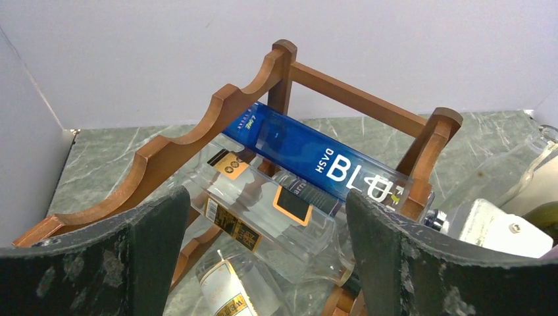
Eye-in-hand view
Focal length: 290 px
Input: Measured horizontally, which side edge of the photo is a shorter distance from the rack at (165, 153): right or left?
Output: left
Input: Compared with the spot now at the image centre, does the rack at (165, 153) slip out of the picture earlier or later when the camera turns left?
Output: later
